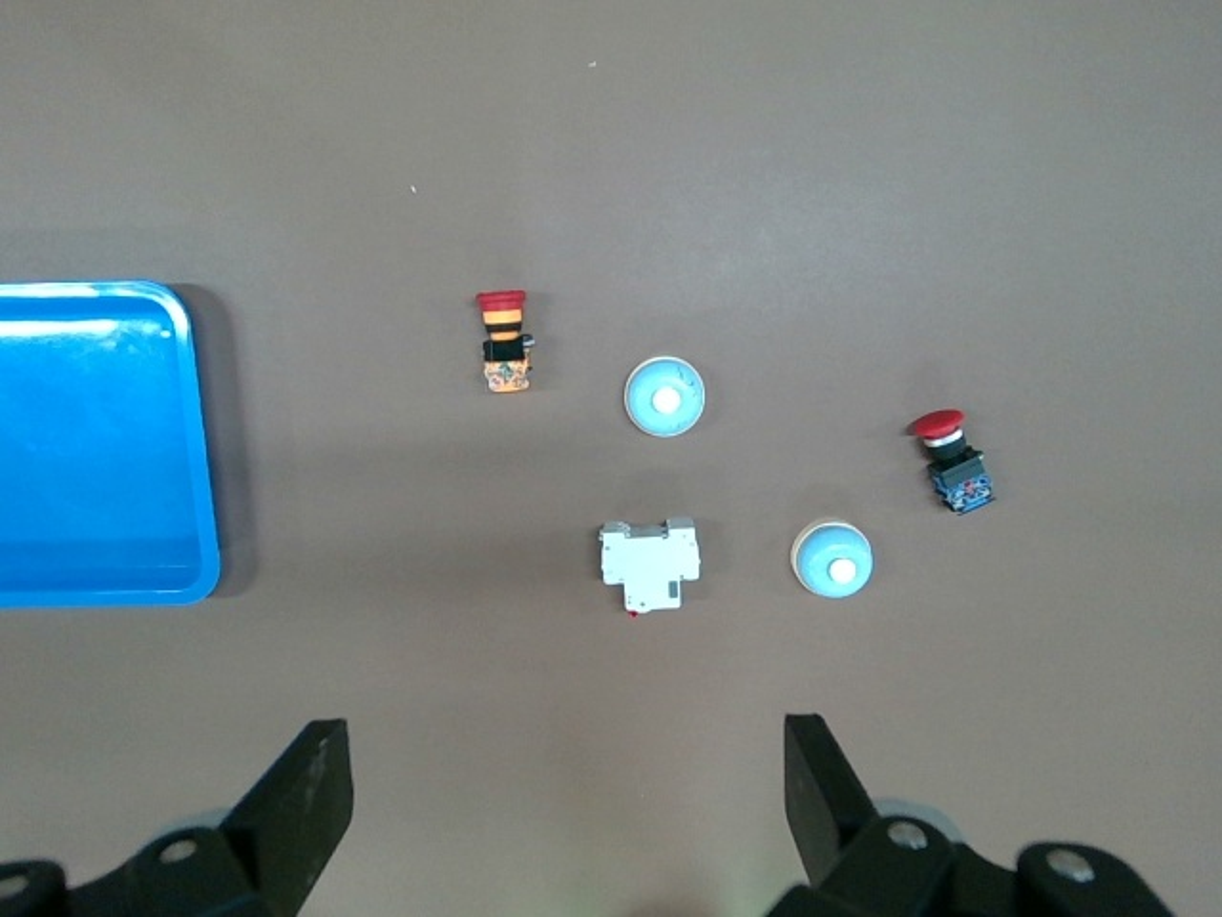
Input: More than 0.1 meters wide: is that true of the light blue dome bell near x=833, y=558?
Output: Nope.
